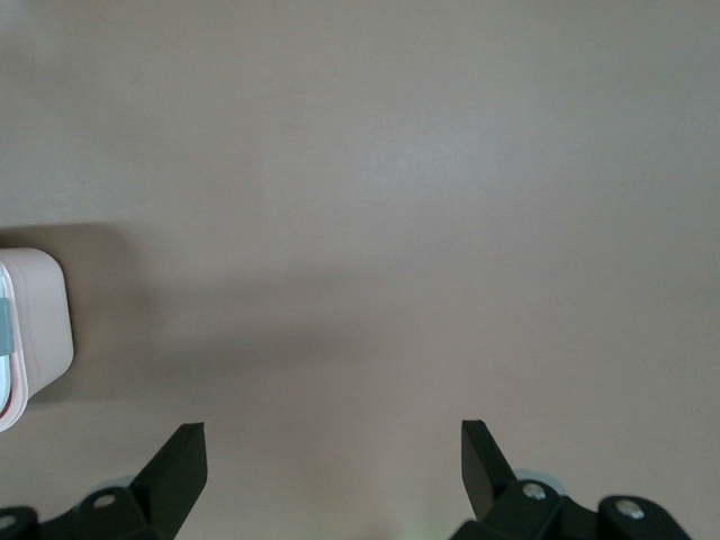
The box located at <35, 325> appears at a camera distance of 21.2 inches.
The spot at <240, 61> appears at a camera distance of 23.3 inches.
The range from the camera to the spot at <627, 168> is 24.2 inches.
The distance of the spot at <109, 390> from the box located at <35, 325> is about 6.7 inches.
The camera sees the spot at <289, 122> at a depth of 23.8 inches.
